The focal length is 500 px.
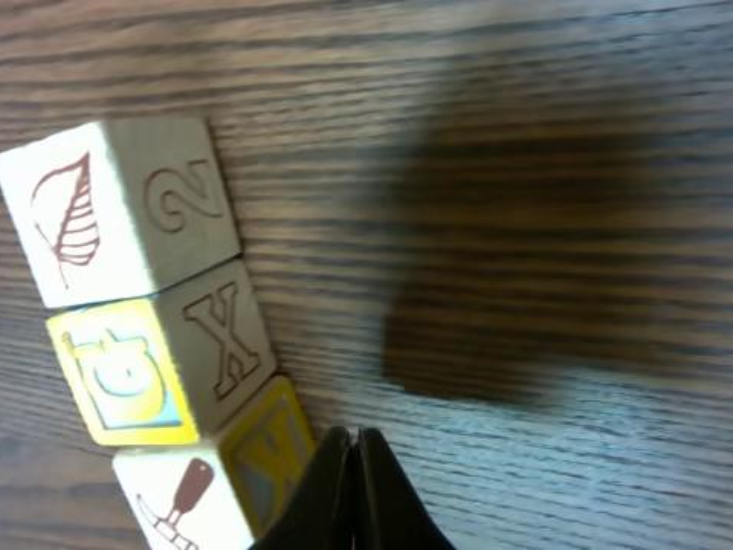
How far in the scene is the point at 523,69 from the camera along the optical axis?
0.272ft

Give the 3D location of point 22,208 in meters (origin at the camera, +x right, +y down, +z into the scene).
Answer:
(-0.064, -0.012, 0.089)

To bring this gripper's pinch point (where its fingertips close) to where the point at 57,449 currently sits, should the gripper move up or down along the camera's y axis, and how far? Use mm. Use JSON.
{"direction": "down", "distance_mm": 24}

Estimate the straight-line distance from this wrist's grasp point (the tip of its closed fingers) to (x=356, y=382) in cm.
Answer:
2.0

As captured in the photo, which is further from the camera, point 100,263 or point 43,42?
point 43,42

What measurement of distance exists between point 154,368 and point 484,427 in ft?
0.221

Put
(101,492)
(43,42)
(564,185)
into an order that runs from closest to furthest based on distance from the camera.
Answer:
(564,185)
(43,42)
(101,492)

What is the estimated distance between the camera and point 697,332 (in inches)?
3.39

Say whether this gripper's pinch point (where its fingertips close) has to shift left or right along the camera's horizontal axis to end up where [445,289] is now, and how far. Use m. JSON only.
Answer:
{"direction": "right", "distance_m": 0.019}

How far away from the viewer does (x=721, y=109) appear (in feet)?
0.248

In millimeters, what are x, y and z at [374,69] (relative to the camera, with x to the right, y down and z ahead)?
(1, -38, 91)

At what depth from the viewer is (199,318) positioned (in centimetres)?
9.6

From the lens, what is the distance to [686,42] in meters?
0.075

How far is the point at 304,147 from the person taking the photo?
100mm

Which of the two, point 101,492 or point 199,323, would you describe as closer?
point 199,323

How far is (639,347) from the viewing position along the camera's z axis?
0.090 metres

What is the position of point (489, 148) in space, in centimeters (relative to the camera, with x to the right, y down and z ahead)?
(2.2, -2.2, 8.8)

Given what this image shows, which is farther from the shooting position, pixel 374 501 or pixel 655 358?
pixel 655 358

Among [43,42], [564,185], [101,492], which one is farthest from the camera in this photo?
[101,492]

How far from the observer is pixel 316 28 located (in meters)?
0.092

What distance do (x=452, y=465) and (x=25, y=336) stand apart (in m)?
0.132

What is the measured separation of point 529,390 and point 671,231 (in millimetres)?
39

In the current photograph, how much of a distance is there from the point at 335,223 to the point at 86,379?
59mm

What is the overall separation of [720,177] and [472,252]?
0.040m

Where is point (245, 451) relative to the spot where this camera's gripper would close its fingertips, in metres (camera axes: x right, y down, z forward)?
(-0.021, 0.001, 0.004)

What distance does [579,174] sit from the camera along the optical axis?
85 millimetres
